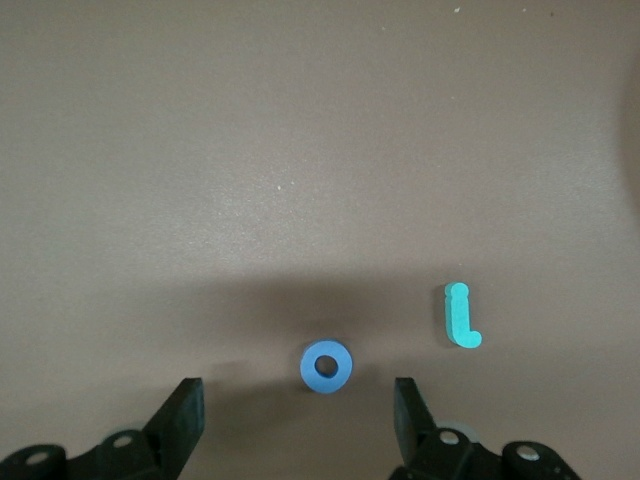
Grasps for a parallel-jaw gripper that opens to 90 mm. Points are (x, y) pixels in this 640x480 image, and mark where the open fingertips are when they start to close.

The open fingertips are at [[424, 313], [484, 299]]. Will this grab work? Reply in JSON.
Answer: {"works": true}

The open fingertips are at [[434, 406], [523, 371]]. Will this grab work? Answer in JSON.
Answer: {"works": false, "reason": "misses"}

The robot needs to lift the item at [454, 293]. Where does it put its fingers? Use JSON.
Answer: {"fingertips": [[423, 324], [489, 306]]}

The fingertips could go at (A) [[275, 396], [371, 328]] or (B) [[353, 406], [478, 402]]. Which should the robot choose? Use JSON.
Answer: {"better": "A", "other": "misses"}

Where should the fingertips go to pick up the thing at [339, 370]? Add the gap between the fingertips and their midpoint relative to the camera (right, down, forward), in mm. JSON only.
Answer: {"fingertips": [[279, 383], [369, 346]], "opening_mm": 47, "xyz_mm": [1, 59, 190]}

